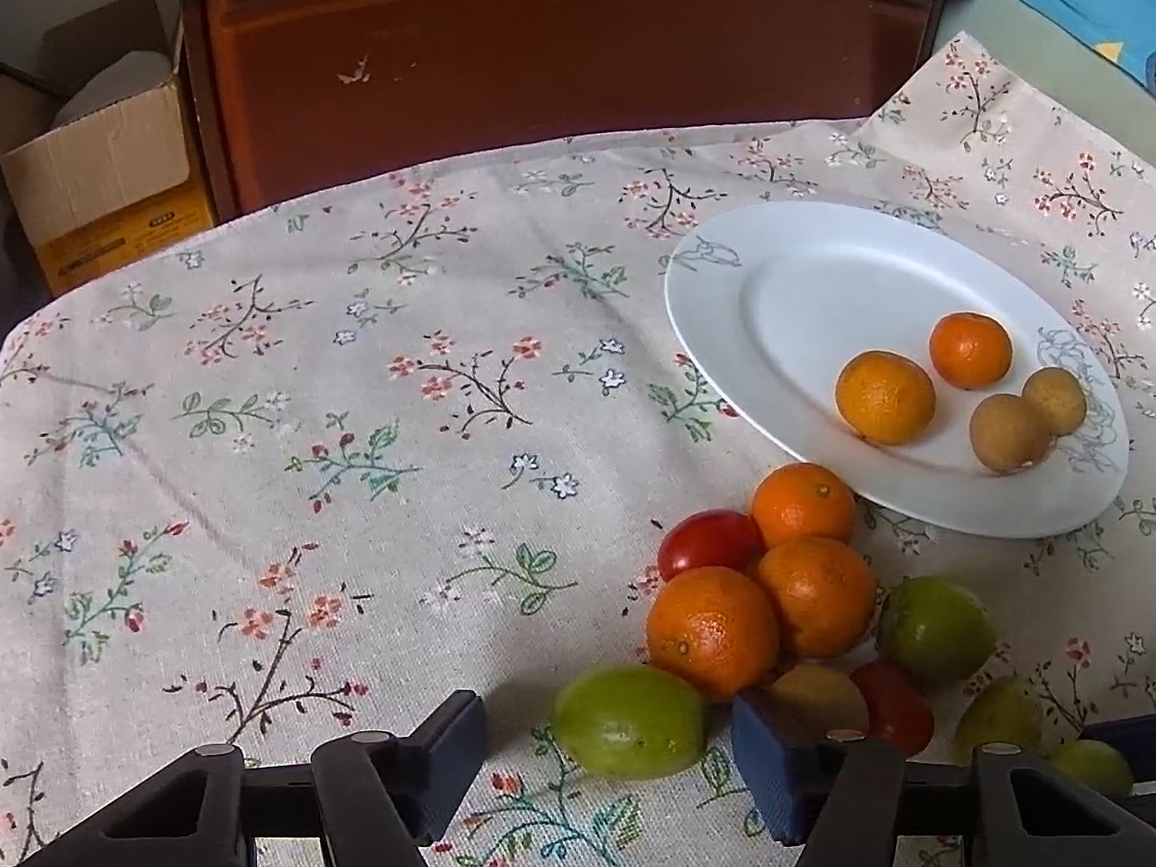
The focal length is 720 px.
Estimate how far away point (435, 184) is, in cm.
31.4
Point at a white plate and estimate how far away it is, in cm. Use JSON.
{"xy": [781, 293], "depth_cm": 28.0}
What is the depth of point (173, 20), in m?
0.430
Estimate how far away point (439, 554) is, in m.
0.197
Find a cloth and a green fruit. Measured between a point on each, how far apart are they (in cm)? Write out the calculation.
Cloth: at (366, 453), depth ~ 21.8 cm
Green fruit: at (626, 720), depth ~ 14.9 cm
Gap in the image plane ~ 10.5 cm
Depth gap = 21.8 - 14.9 = 6.9 cm
Total distance = sqrt(gap in the image plane**2 + depth gap**2) = sqrt(10.5**2 + 6.9**2) = 12.6 cm
